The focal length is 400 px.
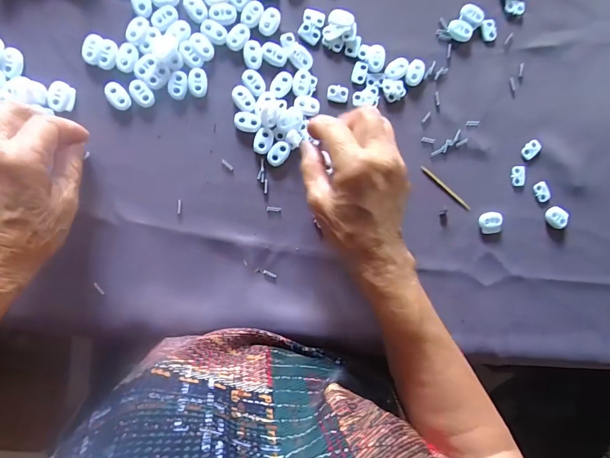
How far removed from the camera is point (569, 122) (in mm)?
391

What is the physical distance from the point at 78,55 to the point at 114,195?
0.113 metres

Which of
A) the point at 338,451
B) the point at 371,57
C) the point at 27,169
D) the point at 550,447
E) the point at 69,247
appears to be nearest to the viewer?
the point at 338,451

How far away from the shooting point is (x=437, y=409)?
28.6 cm

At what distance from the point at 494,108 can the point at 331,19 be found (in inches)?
6.73

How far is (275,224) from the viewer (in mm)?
353

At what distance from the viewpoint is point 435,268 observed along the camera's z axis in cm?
37.1

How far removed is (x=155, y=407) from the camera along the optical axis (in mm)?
220

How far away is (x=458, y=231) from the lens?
0.375 metres

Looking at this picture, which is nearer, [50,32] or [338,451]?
[338,451]

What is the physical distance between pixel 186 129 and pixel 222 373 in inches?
7.97

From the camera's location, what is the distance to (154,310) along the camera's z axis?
0.328 meters

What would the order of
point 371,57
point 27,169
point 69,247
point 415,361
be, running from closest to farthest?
1. point 27,169
2. point 415,361
3. point 69,247
4. point 371,57

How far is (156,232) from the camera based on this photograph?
1.102 ft

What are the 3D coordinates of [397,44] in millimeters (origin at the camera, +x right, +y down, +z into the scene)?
(83, -162, 371)

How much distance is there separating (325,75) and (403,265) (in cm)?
18.4

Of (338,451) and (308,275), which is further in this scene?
(308,275)

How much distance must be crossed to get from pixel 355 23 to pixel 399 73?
2.21 inches

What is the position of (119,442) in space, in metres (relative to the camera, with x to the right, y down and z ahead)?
(-0.096, 0.111, 0.200)

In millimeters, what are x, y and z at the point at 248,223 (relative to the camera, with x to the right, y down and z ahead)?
(-49, -4, 350)

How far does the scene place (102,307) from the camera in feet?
1.073

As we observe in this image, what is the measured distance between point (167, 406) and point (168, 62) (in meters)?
0.266

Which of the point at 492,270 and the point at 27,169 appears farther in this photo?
the point at 492,270
